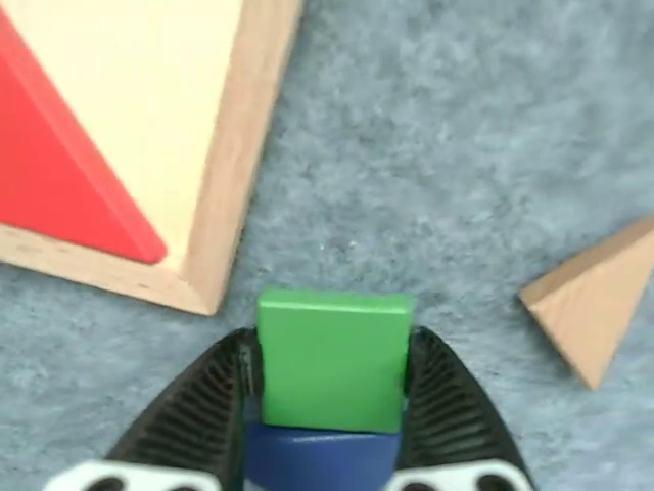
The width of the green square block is 3.3 centimetres.
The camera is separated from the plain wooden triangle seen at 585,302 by 10.3 centimetres.
